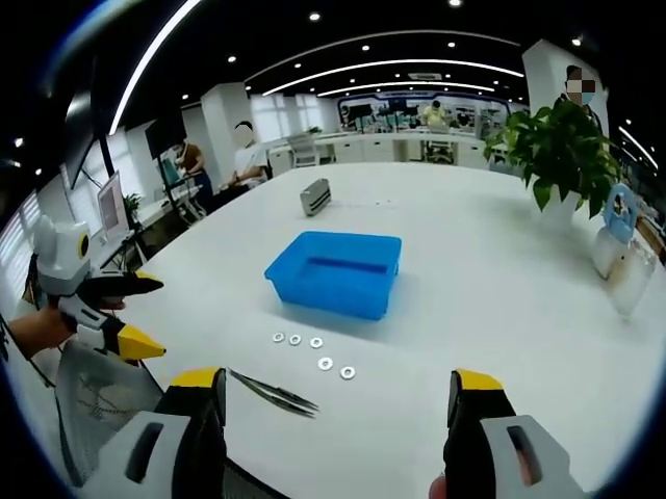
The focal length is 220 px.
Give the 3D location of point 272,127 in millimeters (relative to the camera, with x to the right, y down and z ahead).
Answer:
(-1473, -3148, 4221)

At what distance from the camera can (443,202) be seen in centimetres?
52.1

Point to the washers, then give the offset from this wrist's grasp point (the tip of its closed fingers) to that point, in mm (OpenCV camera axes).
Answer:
(316, 342), offset (-27, 34, 129)

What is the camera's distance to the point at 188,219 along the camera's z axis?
1842 mm

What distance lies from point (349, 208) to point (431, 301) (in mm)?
360

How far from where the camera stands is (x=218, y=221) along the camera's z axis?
681mm

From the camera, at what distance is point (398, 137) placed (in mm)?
2181

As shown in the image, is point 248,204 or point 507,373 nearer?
point 507,373

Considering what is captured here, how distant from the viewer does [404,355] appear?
22.2 cm

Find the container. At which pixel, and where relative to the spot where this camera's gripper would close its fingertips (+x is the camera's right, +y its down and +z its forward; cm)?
(335, 273), offset (-0.5, -4.5, 22.2)

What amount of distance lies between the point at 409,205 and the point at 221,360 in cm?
52.4

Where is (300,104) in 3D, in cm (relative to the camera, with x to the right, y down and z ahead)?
(-93.7, -417.5, 461.2)

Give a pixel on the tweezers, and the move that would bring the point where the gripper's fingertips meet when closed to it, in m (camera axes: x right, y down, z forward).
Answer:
(273, 392), offset (-0.073, 0.079, 0.079)

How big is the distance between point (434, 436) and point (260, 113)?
5.39 m

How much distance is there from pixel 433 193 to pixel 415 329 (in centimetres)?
47.5

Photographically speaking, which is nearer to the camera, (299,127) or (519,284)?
(519,284)

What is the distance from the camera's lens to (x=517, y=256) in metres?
0.31

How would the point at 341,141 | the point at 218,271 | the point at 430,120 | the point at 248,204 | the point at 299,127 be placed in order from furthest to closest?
the point at 299,127
the point at 430,120
the point at 341,141
the point at 248,204
the point at 218,271

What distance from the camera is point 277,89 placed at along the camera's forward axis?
3683 mm

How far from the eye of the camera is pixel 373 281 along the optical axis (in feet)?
1.05
